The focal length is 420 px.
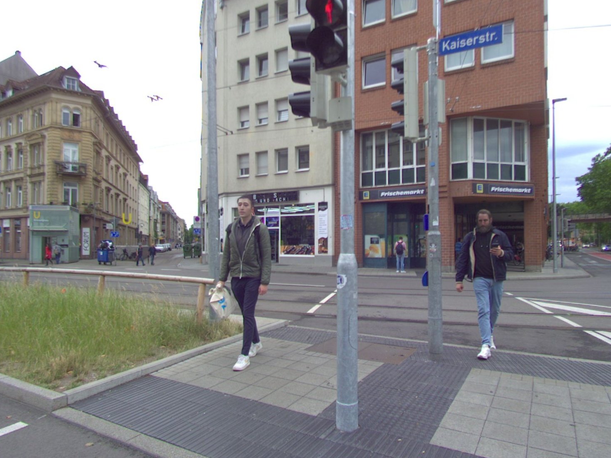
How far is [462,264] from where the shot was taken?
5521 mm

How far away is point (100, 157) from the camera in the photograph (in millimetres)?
43925

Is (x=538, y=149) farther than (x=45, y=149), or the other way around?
(x=45, y=149)

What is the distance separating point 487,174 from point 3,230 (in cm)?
4511

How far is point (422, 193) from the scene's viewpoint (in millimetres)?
20860

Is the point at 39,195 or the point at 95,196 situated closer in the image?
the point at 39,195

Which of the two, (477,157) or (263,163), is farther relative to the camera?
(263,163)

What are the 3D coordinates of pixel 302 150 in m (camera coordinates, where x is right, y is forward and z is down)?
(-0.19, 26.64, -4.84)

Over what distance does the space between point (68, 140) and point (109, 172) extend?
11.1 m

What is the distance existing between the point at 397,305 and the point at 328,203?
1367 cm

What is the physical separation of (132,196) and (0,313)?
2584 inches

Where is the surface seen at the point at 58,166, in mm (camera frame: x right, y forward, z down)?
(-22578, 37710, -5593)

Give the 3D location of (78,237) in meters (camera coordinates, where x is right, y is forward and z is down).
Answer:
(-21.23, 38.57, 0.79)

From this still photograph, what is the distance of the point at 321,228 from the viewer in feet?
76.0

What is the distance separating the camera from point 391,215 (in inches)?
898

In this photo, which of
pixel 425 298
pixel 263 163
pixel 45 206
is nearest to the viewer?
pixel 425 298

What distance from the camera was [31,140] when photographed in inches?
1536

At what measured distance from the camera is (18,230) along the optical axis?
41071 millimetres

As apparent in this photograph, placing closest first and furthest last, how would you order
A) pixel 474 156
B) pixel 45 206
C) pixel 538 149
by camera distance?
pixel 474 156, pixel 538 149, pixel 45 206

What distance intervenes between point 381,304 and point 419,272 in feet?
38.2

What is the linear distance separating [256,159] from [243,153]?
102 cm

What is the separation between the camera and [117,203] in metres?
53.7

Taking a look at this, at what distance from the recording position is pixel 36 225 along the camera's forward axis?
106 ft
